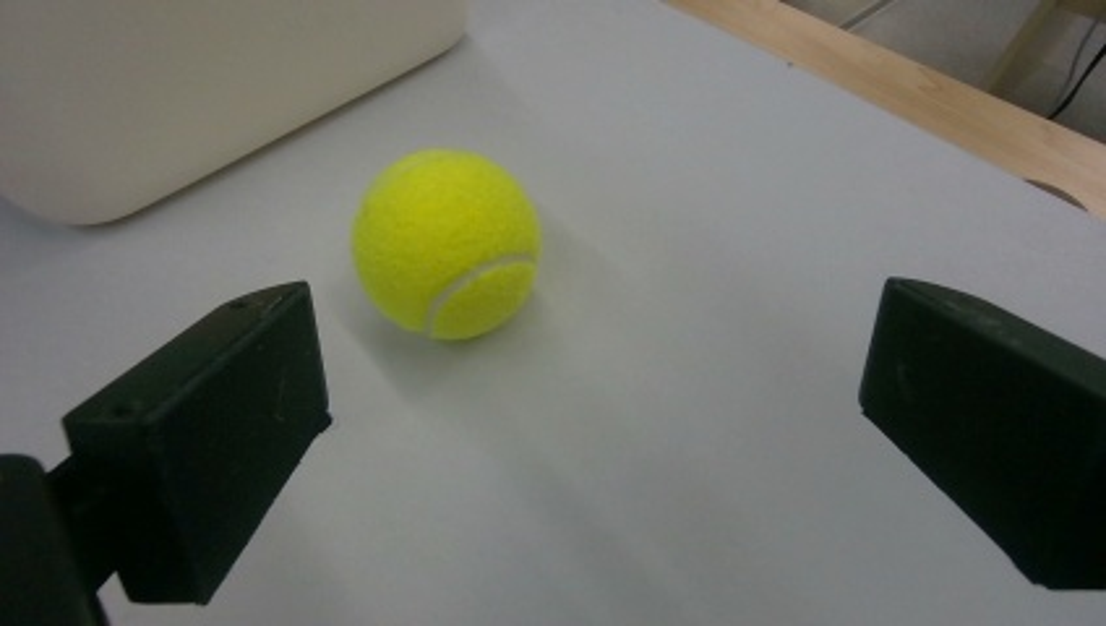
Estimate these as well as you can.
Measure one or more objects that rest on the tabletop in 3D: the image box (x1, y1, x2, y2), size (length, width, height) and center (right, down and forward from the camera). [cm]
- yellow tennis ball: [352, 149, 543, 339]; [5.9, 4.5, 6.5]; [-3.5, -1.5, 19.9] cm

